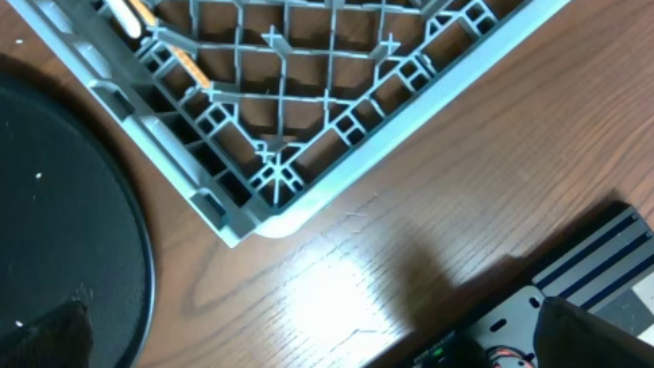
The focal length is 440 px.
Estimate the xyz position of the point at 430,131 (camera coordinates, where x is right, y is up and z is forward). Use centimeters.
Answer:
(8.8, 4.5, 37.4)

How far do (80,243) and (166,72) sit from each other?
0.581 feet

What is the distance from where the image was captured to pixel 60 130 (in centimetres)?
37.1

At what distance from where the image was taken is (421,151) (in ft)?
1.239

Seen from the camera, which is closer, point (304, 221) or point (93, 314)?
point (304, 221)

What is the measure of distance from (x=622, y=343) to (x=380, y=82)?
0.296m

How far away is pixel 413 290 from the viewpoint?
401 mm

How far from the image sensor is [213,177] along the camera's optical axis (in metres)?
0.342

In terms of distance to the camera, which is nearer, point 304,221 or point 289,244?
point 304,221

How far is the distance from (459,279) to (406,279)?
4.7cm

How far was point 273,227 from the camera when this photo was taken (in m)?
0.361

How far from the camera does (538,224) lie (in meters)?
0.388

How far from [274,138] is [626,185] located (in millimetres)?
304

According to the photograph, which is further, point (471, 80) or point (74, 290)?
point (74, 290)

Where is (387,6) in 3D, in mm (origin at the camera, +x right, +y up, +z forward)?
(47, 139, 340)

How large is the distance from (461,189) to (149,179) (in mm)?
276

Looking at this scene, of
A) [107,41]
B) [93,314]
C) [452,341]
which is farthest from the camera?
[93,314]

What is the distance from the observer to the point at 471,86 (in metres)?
0.367

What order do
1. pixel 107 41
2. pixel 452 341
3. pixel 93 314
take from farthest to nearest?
pixel 93 314 → pixel 452 341 → pixel 107 41

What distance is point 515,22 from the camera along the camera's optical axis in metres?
0.333

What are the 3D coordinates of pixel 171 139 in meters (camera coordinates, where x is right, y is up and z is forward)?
(-0.107, 0.031, 0.297)

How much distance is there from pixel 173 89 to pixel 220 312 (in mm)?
206

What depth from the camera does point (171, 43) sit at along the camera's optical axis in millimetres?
343
